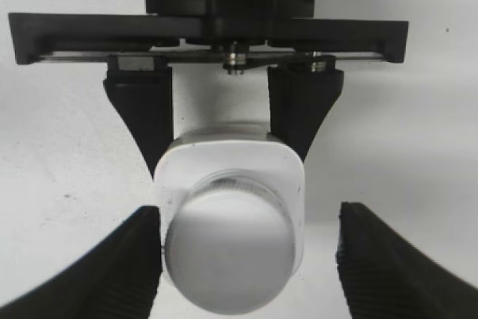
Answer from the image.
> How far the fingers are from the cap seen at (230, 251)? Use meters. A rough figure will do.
0.01
